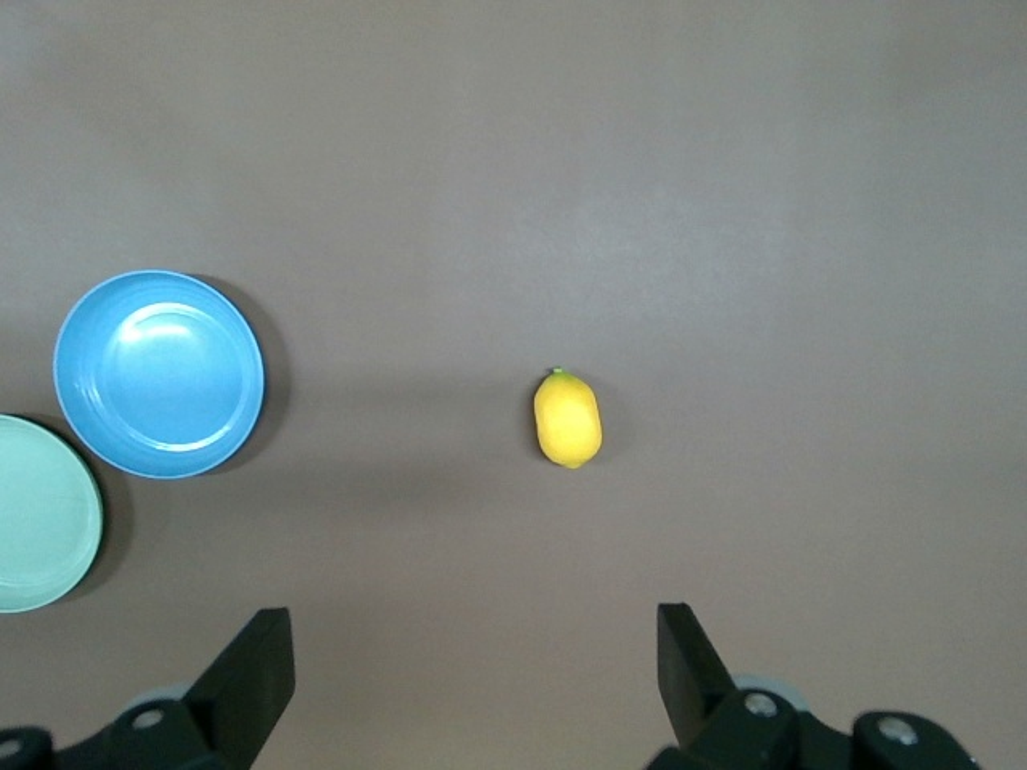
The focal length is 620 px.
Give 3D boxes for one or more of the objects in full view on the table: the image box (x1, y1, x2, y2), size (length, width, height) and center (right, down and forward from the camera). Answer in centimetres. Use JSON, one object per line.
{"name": "blue plate", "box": [53, 271, 265, 480], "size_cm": [19.2, 19.2, 2.3], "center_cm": [-33.6, -0.9, 59.6]}

